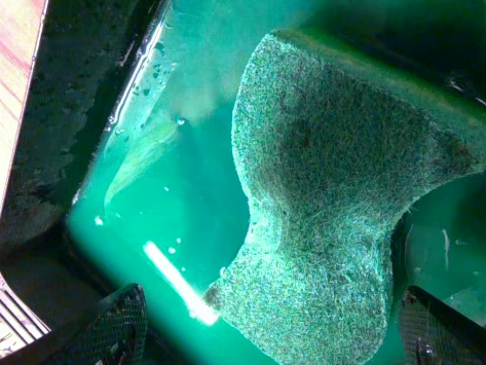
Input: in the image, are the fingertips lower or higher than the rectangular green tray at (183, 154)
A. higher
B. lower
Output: B
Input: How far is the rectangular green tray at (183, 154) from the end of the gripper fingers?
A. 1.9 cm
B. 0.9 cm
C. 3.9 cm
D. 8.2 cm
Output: D
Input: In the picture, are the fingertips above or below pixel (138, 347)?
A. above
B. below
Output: A
